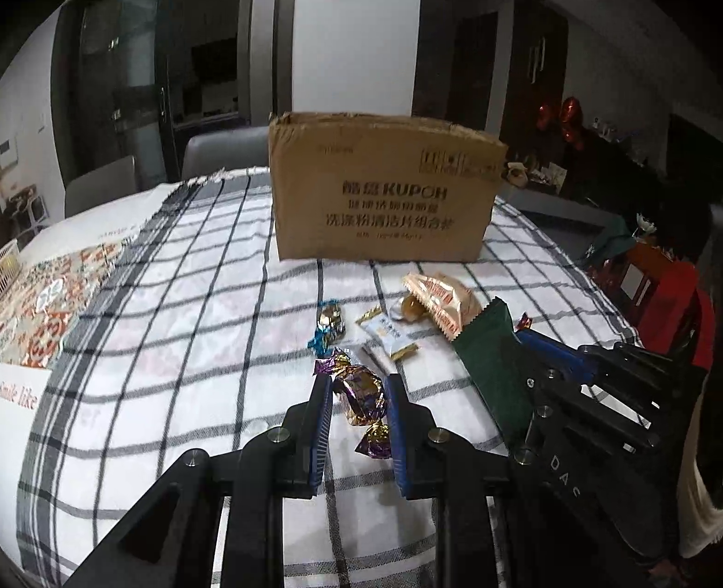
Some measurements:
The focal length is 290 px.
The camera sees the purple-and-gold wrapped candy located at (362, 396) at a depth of 4.4 inches.
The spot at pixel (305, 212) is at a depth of 10.3 inches.
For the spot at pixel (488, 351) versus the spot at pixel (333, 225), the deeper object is the spot at pixel (333, 225).
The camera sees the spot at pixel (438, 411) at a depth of 7.2 inches.
